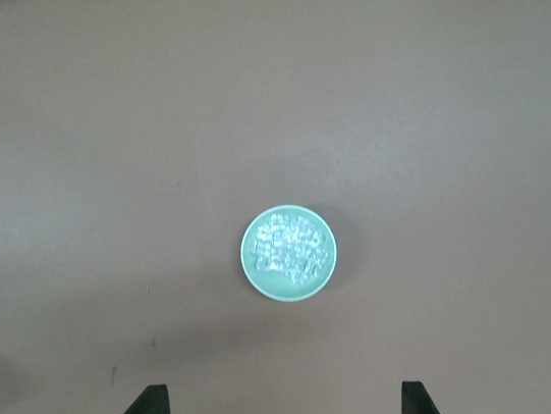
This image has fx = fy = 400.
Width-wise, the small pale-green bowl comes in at 5 inches.
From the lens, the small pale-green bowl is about 23 inches away.
